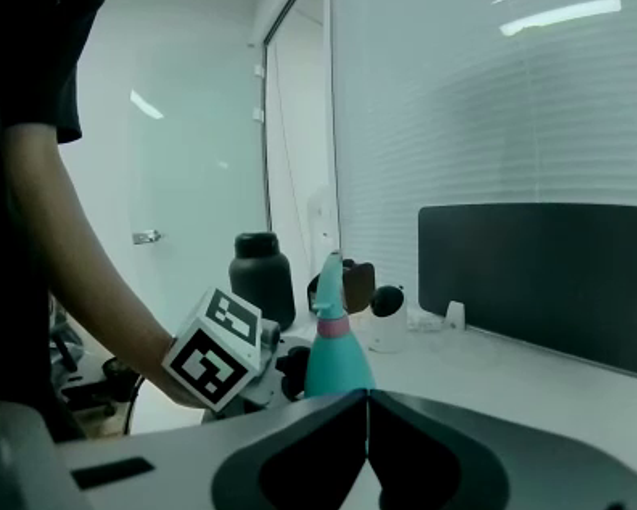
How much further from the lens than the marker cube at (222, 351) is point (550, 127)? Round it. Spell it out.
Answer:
Ten centimetres
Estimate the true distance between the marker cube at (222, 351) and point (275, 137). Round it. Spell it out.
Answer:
One hundred ninety-seven centimetres
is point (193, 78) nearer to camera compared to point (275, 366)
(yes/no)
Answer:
No
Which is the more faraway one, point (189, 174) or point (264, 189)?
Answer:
Point (264, 189)
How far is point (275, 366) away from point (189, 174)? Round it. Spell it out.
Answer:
One hundred seventy-three centimetres
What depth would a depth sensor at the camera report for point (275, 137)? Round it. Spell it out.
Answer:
One hundred eighty-five centimetres
